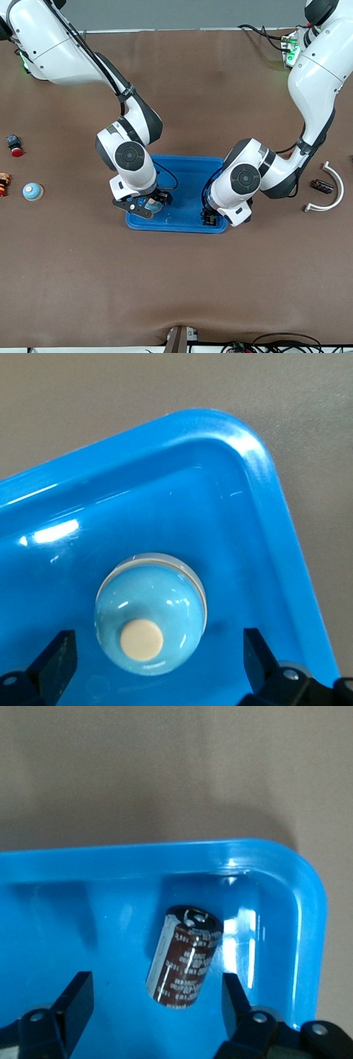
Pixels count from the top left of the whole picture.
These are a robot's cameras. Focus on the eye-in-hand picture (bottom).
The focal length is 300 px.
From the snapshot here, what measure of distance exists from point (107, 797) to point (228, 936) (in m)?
0.099

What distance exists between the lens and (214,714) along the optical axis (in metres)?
0.137

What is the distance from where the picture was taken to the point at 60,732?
142 mm

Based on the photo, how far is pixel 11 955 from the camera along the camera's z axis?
0.182m

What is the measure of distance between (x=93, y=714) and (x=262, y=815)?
94mm

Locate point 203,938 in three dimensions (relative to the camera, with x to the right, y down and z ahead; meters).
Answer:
(0.013, 0.026, 0.142)

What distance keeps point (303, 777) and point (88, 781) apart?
104 millimetres

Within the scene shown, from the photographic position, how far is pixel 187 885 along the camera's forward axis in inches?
6.38

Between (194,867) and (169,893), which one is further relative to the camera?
(169,893)

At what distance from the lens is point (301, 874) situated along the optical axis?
12.5 centimetres

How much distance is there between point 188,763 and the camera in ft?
0.473

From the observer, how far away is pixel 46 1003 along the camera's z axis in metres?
0.192

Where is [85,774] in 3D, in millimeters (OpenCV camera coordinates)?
(-45, -53, 148)

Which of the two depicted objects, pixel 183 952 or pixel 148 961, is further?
pixel 148 961

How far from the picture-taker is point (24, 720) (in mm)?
141

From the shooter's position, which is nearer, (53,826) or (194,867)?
(194,867)

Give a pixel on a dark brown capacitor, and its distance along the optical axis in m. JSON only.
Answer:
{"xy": [186, 957], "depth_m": 0.145}

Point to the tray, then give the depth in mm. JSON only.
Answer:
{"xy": [311, 894], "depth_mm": 128}

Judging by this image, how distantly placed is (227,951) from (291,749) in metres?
0.110
